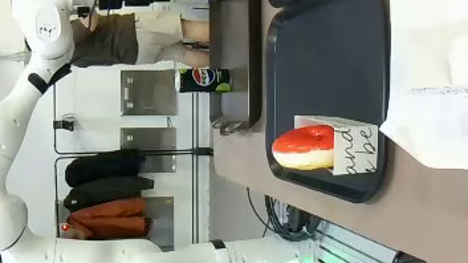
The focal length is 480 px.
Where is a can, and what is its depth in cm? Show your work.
Location: (194, 80)
Edge pixels: (176, 81), (230, 81)
Size in pixels = 230 - 176 = 54 px
True size ~ 11.2 cm
Distance = focal length * true size / size in pixels = 480 * 11.2 / 54 = 99.6 cm
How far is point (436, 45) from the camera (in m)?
0.368
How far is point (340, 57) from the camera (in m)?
0.577
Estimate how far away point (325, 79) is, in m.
0.621
